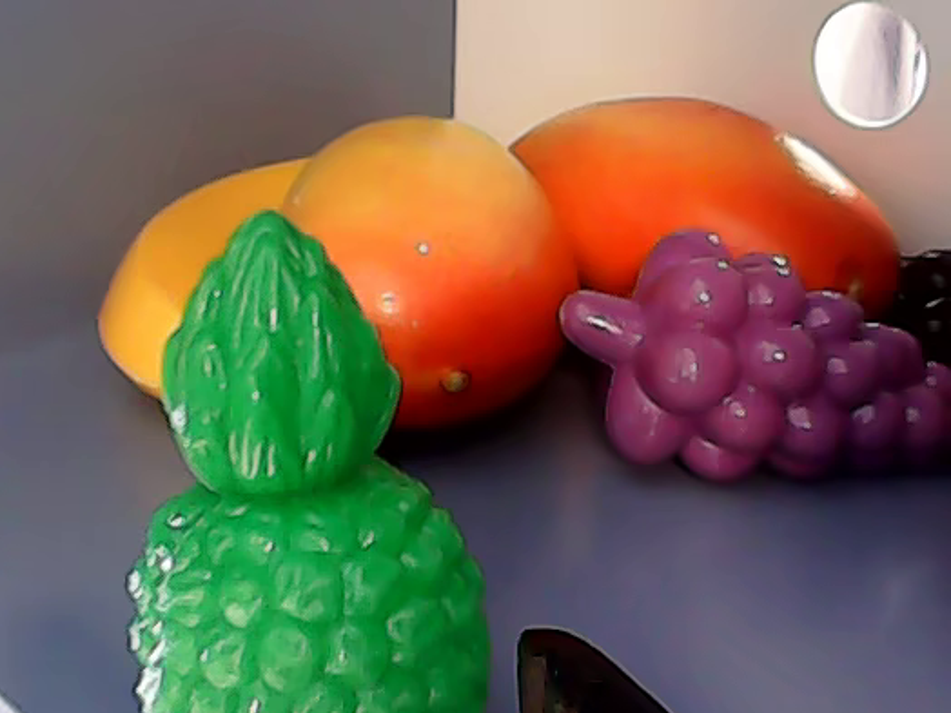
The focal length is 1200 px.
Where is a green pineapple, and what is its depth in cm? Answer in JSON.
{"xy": [307, 635], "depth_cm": 12.4}
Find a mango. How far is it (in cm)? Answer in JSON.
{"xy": [697, 182], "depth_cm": 26.2}
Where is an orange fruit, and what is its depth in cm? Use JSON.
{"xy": [425, 254], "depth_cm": 21.7}
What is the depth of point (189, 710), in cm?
13.0
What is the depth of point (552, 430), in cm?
25.5
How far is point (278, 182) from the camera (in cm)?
29.9
